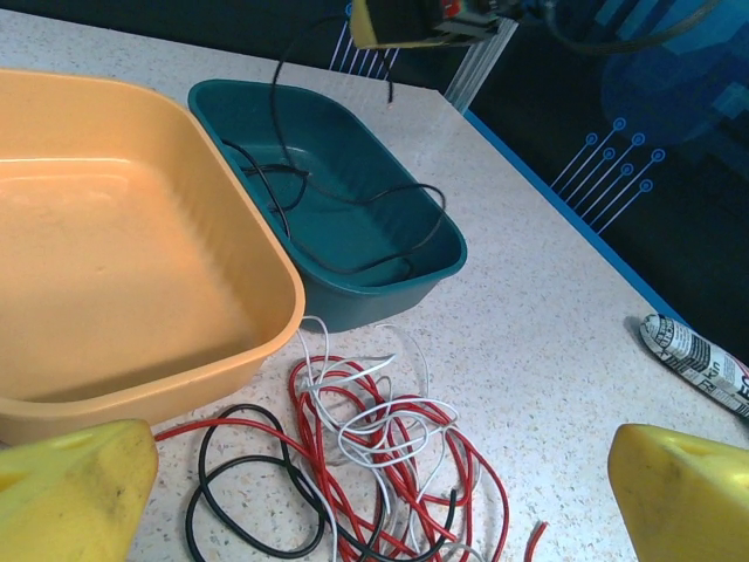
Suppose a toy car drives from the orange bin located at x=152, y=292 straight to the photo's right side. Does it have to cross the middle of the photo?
yes

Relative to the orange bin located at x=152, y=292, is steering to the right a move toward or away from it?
away from

